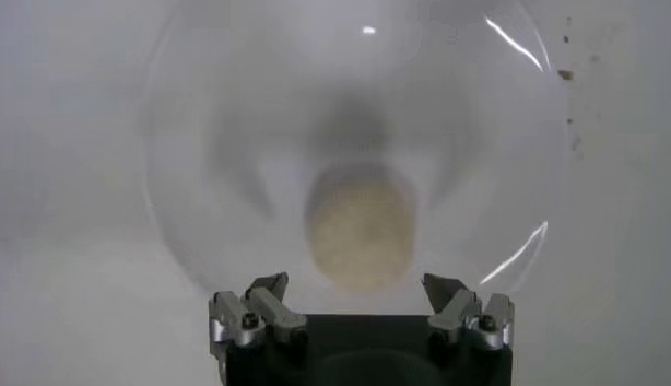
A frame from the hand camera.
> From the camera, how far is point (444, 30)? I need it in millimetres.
About 278 mm
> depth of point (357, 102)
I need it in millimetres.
About 277 mm
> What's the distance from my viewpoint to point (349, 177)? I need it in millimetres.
About 278 mm
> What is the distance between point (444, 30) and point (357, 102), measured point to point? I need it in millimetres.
About 88 mm
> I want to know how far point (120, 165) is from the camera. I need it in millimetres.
About 266 mm
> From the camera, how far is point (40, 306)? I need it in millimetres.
About 264 mm
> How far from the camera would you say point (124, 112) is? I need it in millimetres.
About 265 mm
